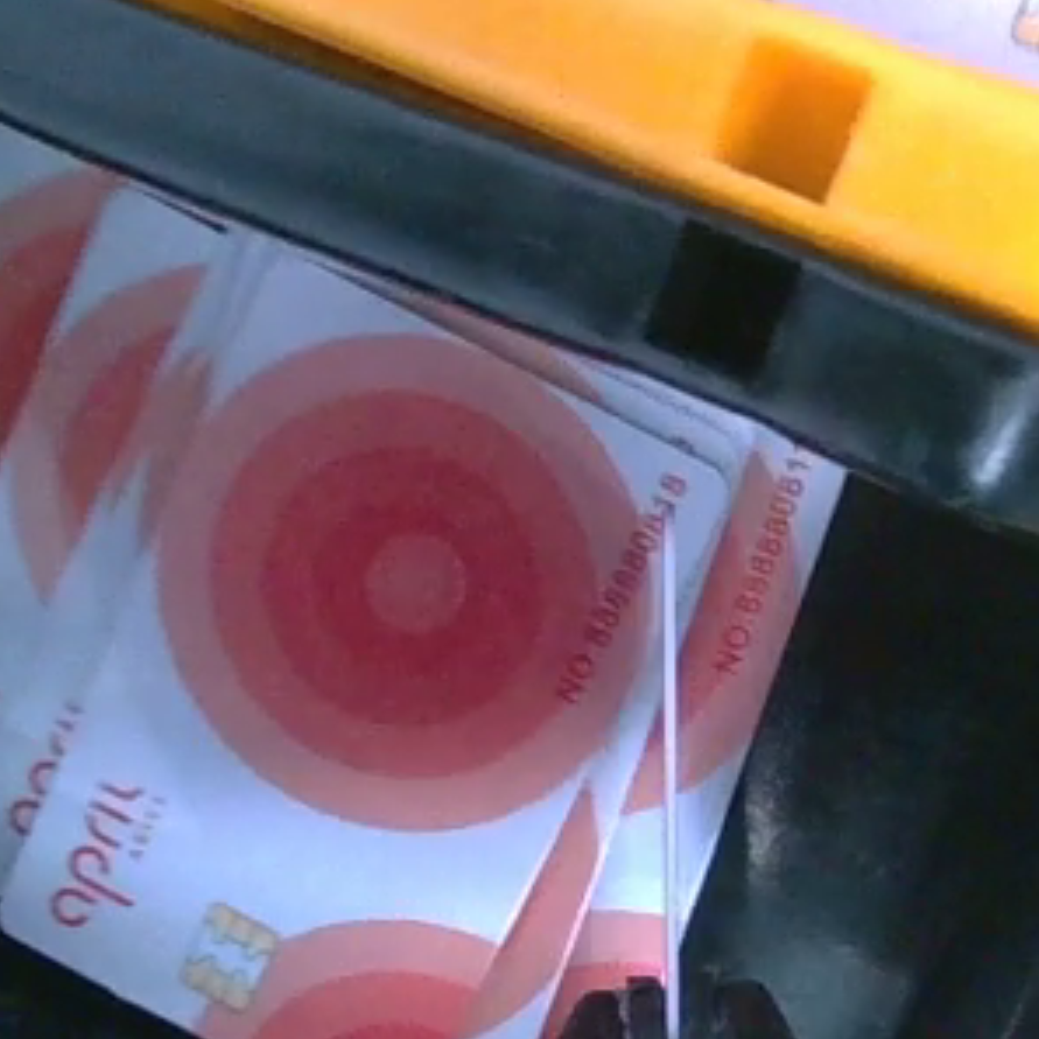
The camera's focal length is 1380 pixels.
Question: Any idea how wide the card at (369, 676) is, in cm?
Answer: 5.4

